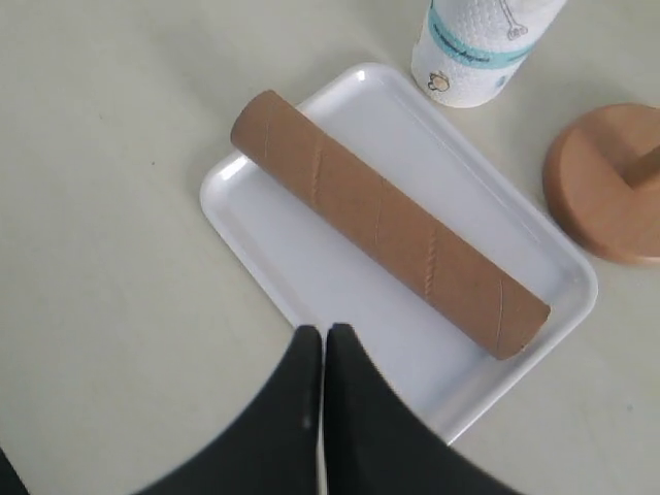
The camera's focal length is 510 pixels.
camera depth of the white tray: 379 mm
the empty cardboard tube - width: 48 mm
sensor-to-empty cardboard tube distance: 341 mm
the holder camera depth: 382 mm
approx. length of the empty cardboard tube: 244 mm
